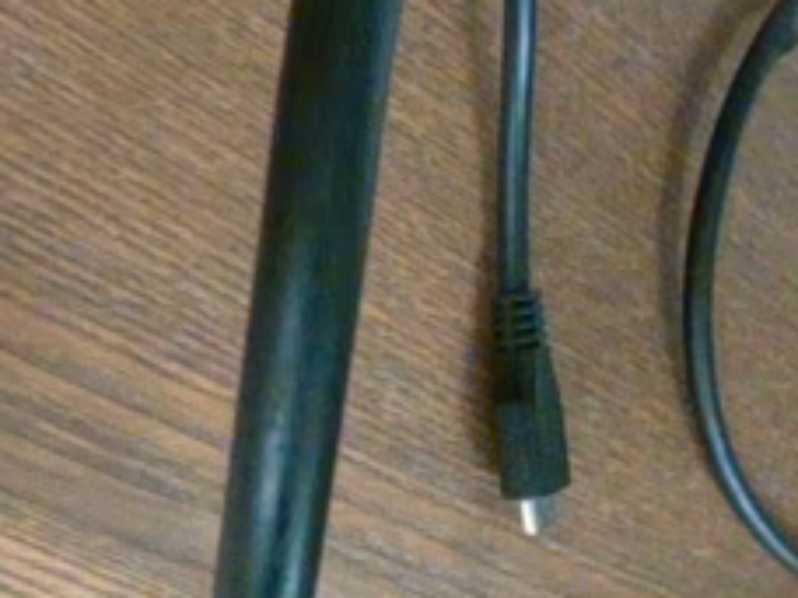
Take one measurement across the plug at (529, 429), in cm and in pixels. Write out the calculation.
Real span ≈ 4.9 cm
Edges: (514, 290), (542, 534)
Apparent span = √((542 - 514)² + (534 - 290)²) = 246 px
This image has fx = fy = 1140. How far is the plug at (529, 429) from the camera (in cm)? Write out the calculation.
Distance = focal length × real span / apparent span = 1140 × 4.9 / 246 = 22.7 cm
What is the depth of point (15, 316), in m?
0.187
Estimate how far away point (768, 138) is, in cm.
23.6
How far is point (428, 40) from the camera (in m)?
0.207
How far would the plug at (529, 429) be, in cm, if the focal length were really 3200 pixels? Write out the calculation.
Distance = focal length × real span / apparent span = 3200 × 4.9 / 246 = 63.7 cm
